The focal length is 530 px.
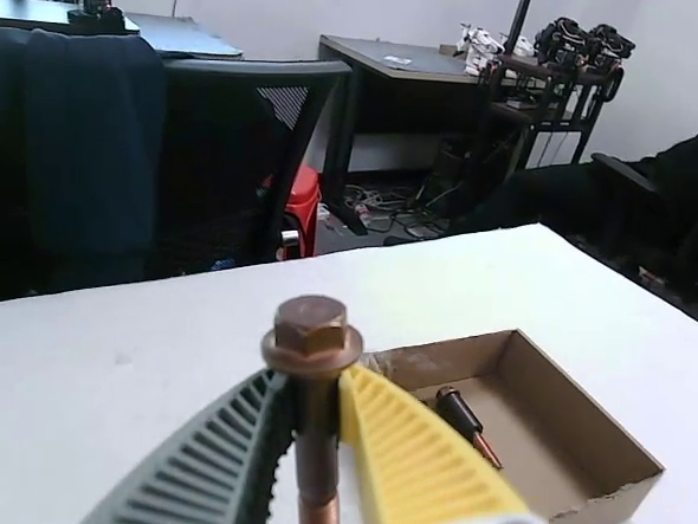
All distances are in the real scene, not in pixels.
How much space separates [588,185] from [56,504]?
174.0cm

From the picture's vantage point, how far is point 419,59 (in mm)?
2376

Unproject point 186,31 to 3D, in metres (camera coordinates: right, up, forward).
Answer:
(-0.571, 0.809, 1.874)

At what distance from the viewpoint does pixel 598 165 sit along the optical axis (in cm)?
168.6

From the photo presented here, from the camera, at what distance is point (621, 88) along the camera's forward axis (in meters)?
2.395

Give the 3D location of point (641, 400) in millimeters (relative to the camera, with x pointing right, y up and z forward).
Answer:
(257, -121, 474)

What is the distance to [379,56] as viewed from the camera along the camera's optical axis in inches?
90.50

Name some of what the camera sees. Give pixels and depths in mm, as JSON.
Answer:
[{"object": "box", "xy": [600, 447], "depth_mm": 384}]

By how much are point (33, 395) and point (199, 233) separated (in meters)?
0.405

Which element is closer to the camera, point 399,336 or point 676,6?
point 399,336

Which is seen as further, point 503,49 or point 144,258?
point 503,49

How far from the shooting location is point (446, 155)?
2538mm

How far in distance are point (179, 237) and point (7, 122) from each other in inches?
11.35

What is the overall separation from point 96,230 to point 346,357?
463mm

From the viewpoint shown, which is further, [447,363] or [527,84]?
[527,84]

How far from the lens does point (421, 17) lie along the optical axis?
8.410ft

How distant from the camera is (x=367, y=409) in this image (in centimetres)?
10.1

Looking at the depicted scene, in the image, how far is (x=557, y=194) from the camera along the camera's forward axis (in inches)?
69.16
